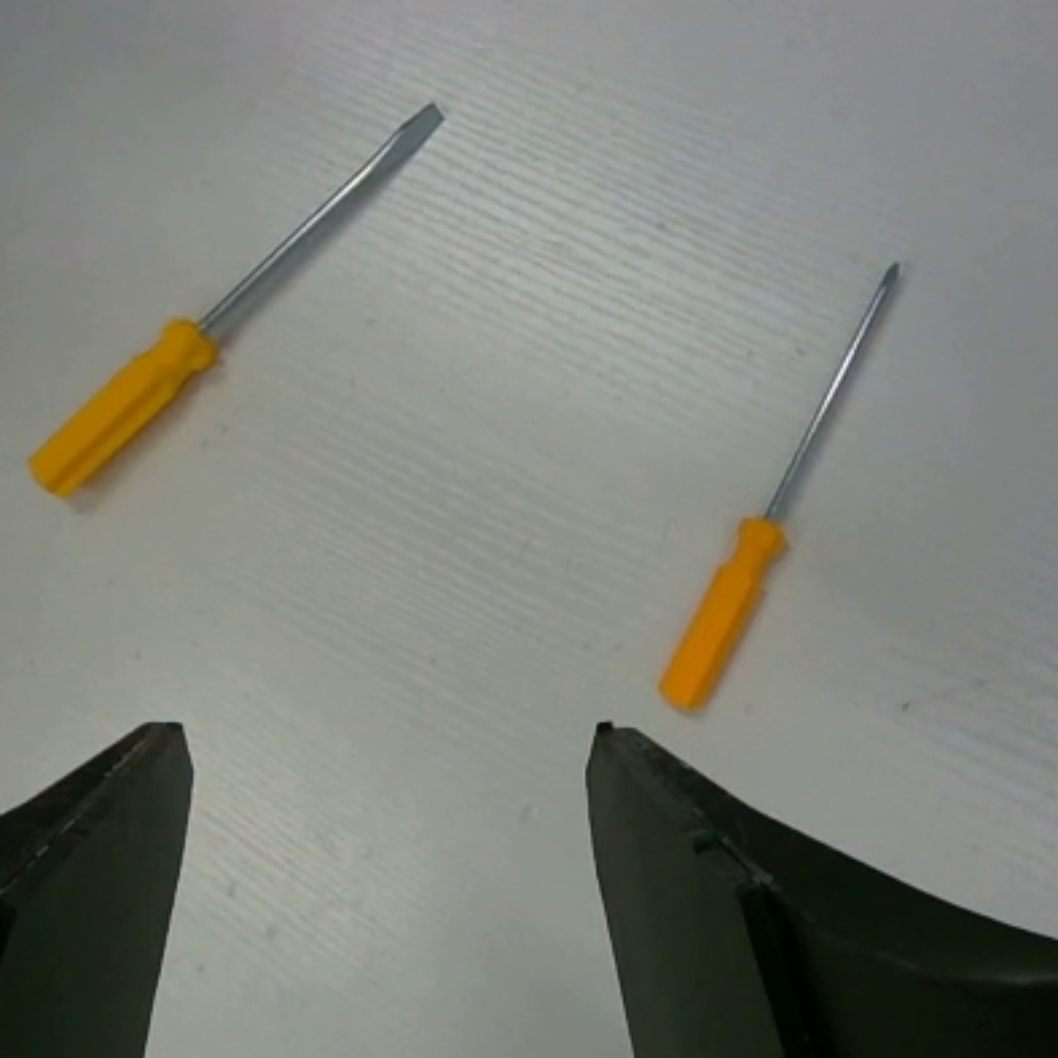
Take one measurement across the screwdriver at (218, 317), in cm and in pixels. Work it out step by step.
Real span ≈ 15.7 cm
Edges: (41, 485), (438, 111)
Apparent span = √((438 − 41)² + (485 − 111)²) = 545 px
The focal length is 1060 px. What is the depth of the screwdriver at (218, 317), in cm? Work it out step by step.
Distance from the camera = focal length × real span ÷ apparent span = 1060 × 15.7 ÷ 545 = 30.5 cm
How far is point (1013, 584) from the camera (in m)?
0.245
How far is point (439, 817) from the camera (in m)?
0.292
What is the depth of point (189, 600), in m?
0.319
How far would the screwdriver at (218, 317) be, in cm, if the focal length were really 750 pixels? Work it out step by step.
Distance from the camera = focal length × real span ÷ apparent span = 750 × 15.7 ÷ 545 = 21.6 cm
